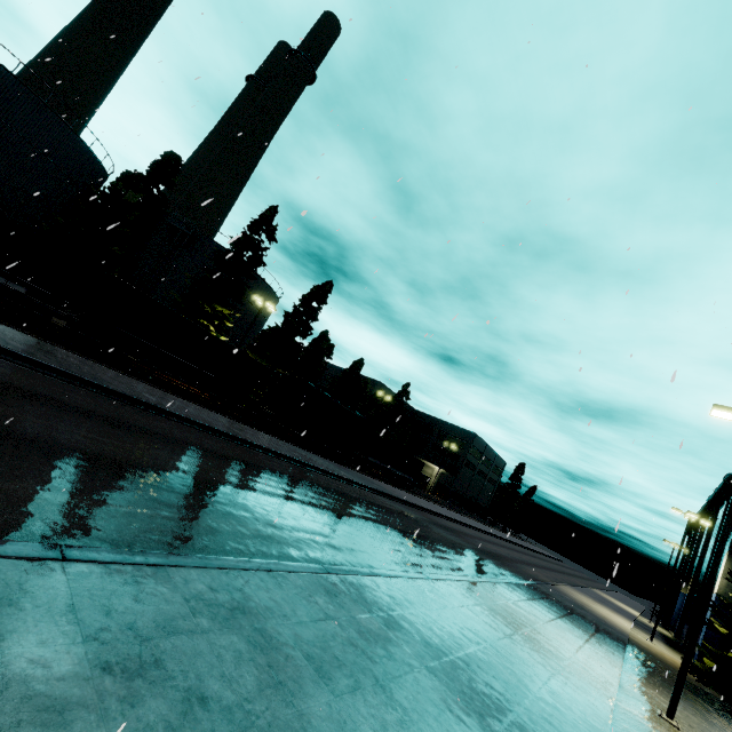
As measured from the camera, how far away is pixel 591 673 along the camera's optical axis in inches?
427

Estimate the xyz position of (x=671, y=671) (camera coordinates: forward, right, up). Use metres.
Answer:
(19.19, 16.04, -16.04)

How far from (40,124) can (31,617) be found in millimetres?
38119

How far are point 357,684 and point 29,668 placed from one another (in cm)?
365

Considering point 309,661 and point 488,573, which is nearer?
point 309,661

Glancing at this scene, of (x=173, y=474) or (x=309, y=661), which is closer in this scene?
(x=309, y=661)

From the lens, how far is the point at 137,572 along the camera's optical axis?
15.4 ft

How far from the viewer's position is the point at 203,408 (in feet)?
73.3

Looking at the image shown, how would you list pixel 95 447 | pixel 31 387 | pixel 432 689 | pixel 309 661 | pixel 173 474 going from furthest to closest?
1. pixel 31 387
2. pixel 173 474
3. pixel 95 447
4. pixel 432 689
5. pixel 309 661

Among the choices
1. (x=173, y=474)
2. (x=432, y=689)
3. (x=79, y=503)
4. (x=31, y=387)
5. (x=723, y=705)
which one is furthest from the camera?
(x=723, y=705)

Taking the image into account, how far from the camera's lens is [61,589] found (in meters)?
3.81

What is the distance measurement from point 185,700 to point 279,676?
1.22 m

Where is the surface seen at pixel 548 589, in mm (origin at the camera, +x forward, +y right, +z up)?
(24281, 12103, -14834)

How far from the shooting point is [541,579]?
1209 inches

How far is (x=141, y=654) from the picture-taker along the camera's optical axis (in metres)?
3.56

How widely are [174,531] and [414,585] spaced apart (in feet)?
22.0

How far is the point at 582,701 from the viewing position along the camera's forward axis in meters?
8.30

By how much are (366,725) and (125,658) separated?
275cm

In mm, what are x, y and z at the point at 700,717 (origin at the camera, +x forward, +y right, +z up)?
(13102, 11976, -12590)

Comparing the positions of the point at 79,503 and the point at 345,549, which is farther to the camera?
the point at 345,549

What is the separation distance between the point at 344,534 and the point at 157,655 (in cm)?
951

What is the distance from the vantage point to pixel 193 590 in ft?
16.2

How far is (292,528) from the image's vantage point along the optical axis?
10.3 meters
